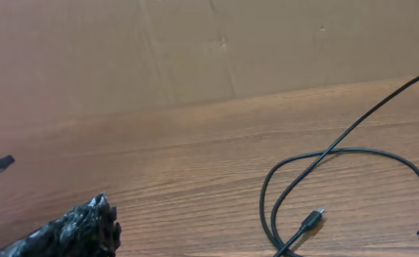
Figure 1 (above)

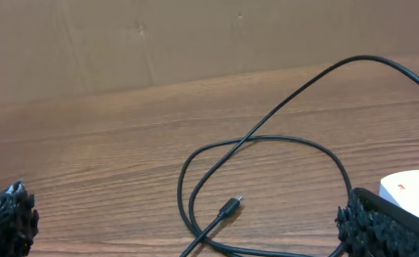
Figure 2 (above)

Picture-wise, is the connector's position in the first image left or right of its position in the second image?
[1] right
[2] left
1

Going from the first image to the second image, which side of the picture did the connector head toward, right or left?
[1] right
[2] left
2

